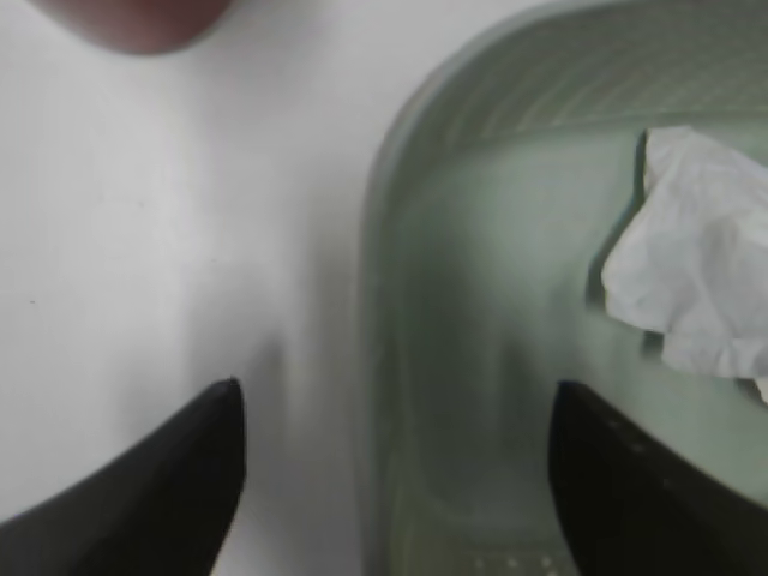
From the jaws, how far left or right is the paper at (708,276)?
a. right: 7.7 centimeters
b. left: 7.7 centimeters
a
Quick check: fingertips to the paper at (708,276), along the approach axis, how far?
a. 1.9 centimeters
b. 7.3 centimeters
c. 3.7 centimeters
c
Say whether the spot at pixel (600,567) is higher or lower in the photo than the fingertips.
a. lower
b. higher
a
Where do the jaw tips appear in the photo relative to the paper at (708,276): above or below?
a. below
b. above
a
